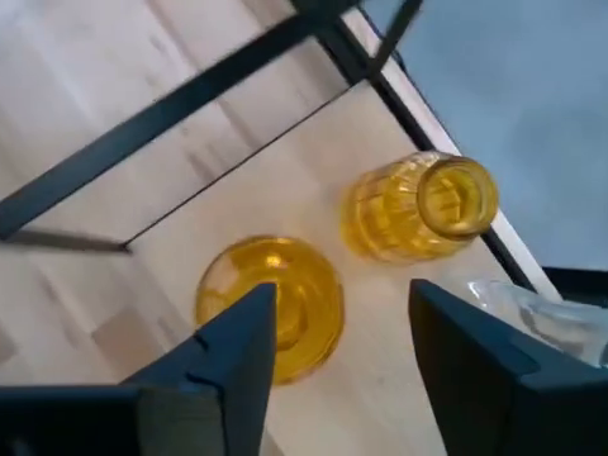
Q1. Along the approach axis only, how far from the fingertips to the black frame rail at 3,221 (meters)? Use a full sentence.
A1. The gripper's remaining advance to be level with the black frame rail at 3,221 is 0.025 meters.

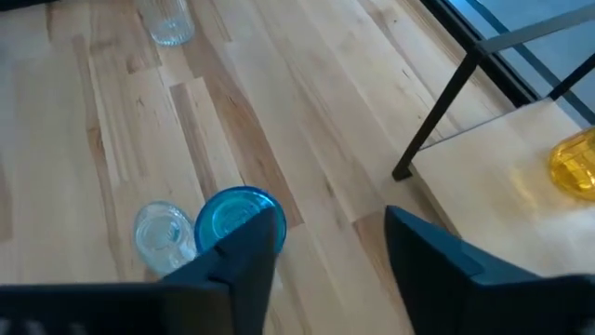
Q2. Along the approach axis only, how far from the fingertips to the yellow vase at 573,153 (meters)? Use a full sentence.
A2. The gripper's remaining advance to be level with the yellow vase at 573,153 is 0.170 meters.

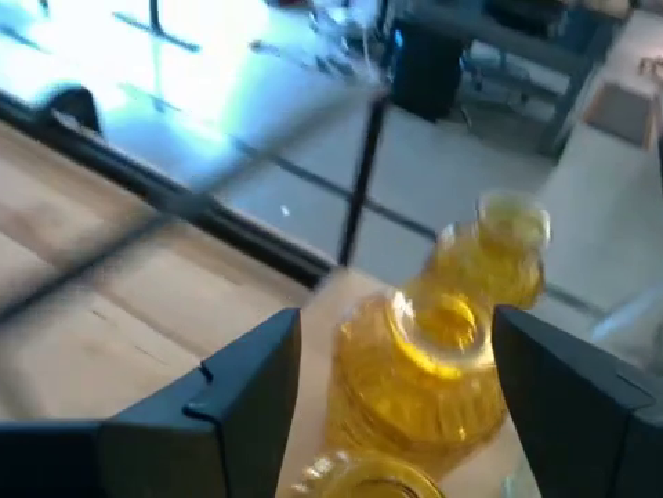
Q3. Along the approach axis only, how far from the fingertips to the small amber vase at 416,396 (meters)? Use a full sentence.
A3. The gripper's remaining advance to be level with the small amber vase at 416,396 is 0.037 meters.

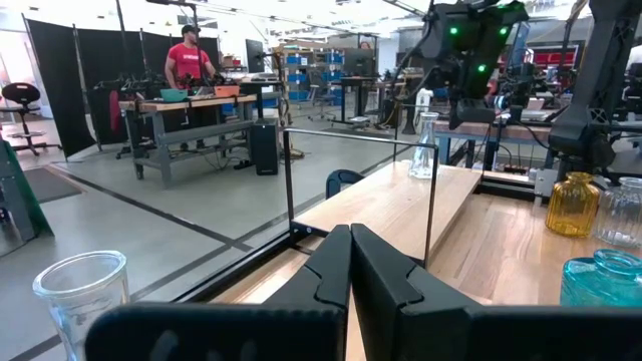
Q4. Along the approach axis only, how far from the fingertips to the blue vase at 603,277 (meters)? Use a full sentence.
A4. The gripper's remaining advance to be level with the blue vase at 603,277 is 0.143 meters.

